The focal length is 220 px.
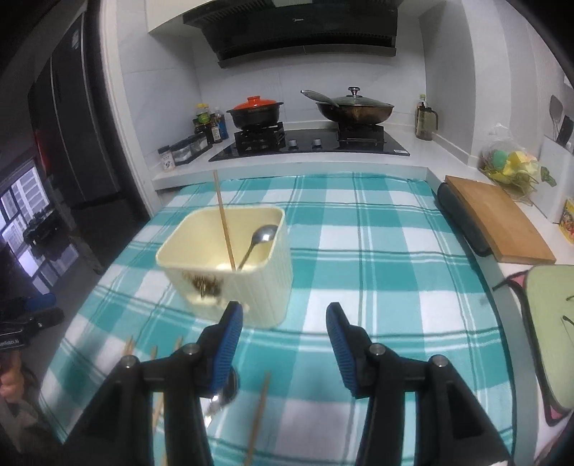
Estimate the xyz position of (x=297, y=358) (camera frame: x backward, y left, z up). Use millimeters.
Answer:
(-260, -19, -143)

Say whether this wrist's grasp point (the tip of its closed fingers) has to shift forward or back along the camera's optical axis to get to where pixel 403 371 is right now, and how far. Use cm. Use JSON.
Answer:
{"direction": "back", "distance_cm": 6.9}

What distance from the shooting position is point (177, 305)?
0.35 metres

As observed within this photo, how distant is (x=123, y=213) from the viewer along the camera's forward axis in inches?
33.58

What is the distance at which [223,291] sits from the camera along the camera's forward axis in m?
0.25

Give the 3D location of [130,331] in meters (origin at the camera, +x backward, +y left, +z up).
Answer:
(-0.308, 0.276, -0.151)

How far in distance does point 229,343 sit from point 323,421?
20.1cm

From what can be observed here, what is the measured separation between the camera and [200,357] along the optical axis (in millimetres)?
69

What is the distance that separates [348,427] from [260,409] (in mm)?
106

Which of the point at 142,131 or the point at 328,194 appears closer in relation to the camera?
the point at 328,194

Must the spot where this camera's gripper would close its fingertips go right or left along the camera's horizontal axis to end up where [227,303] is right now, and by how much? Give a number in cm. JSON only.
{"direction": "left", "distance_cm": 7.1}

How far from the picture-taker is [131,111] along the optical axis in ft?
1.91

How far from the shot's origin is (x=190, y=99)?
36.27 inches

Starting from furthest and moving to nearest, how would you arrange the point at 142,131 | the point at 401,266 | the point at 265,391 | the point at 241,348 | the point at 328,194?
the point at 142,131 → the point at 328,194 → the point at 401,266 → the point at 241,348 → the point at 265,391

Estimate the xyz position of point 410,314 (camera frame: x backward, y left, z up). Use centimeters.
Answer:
(-27.6, -18.7, -9.9)

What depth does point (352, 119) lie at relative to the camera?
0.68 m

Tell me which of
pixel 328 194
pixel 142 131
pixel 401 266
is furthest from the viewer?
pixel 142 131

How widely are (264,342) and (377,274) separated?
0.693 feet

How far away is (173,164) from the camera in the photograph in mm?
803

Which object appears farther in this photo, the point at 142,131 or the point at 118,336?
the point at 142,131

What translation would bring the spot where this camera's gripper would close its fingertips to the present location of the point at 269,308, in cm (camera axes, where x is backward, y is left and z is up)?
(-13.9, 1.8, -3.9)

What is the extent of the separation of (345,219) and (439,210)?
0.884 feet

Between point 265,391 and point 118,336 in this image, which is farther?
point 118,336

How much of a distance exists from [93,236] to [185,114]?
1009mm

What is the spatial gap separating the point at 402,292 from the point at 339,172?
1.454ft

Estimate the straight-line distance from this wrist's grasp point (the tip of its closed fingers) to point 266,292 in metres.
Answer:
0.12

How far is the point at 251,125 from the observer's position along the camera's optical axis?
82.0cm
